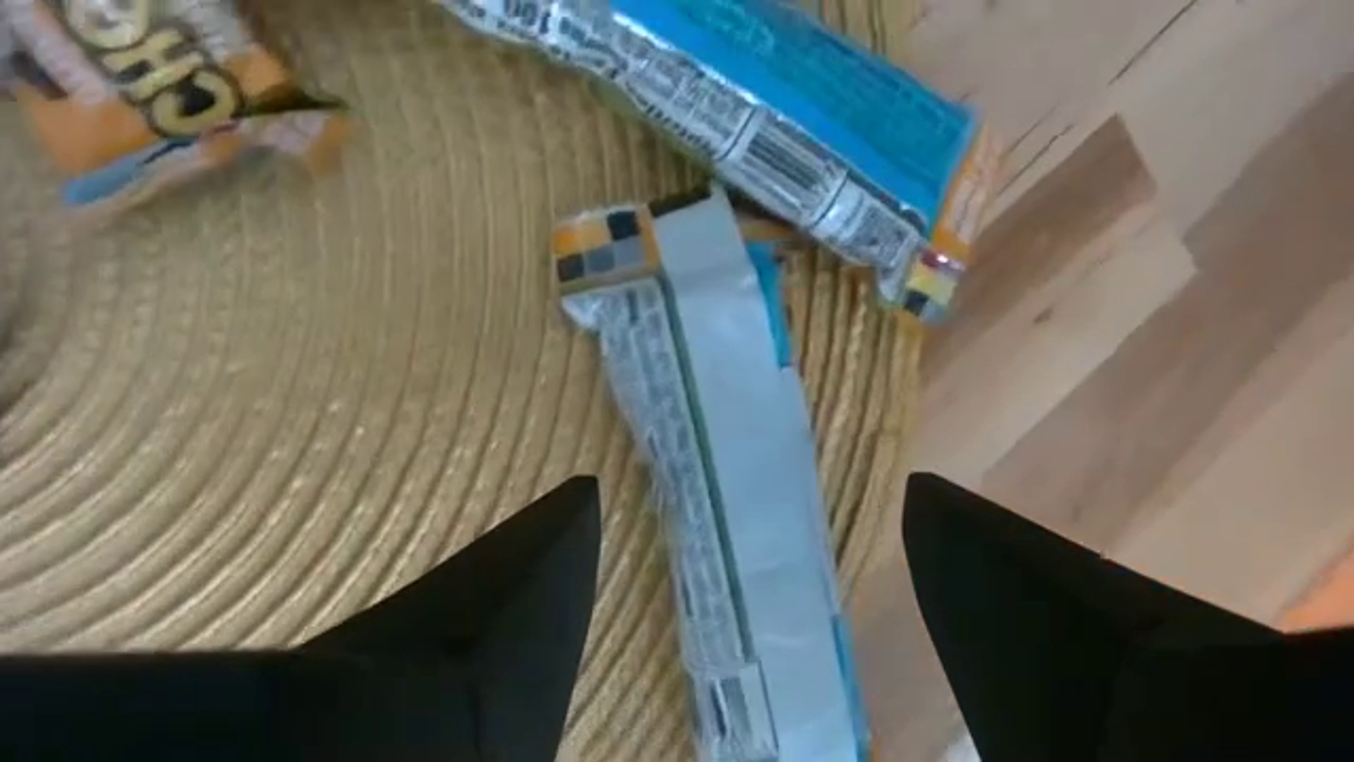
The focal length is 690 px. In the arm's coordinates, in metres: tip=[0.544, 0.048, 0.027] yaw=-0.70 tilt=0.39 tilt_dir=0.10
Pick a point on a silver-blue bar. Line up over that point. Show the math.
Silver-blue bar: at (720, 454)
Going straight down, the gripper lands at: (748, 495)
Offset right in the picture ≈ -0.005 m
Offset up in the picture ≈ 0.006 m
Picture right, in the arm's axes = (cos(yaw), sin(yaw)) = (cos(-0.70), sin(-0.70)) = (0.765, -0.644)
Picture up, in the arm's axes = (-sin(yaw), cos(yaw)) = (0.644, 0.765)
Move = offset right × picture right + offset up × picture up = -0.005 × (0.765, -0.644) + 0.006 × (0.644, 0.765) = (0.000, 0.008) m
Goal = tip + move = (0.544, 0.048) + (0.000, 0.008) = (0.544, 0.056) m
Length of the move = √(0.000² + 0.008²) = 0.008 m
Lined up before the move (within 0.02 m)? 0.008 < 0.02, so yes
